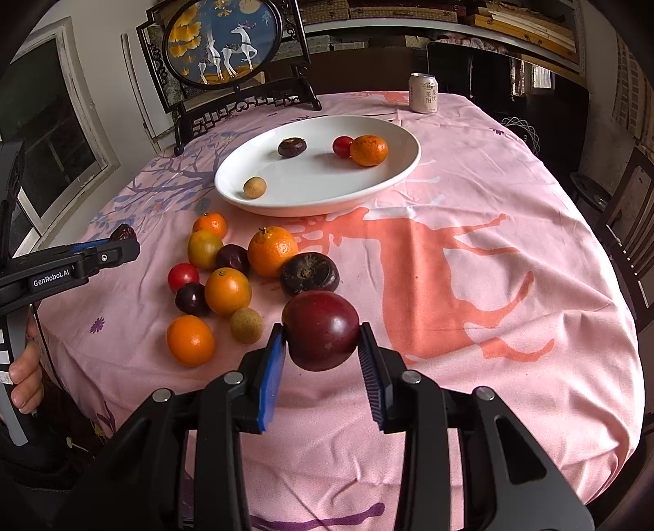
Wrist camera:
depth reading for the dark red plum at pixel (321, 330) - 10.6 cm
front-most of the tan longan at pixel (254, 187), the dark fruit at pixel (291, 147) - the tan longan
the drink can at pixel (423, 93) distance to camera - 40.3 cm
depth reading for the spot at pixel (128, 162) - 103.6 cm
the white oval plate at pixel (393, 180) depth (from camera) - 20.9 cm
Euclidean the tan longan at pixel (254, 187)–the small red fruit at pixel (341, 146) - 12.1 cm
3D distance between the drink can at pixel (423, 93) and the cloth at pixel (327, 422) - 56.8 cm
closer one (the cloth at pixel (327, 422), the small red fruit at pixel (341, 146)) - the cloth
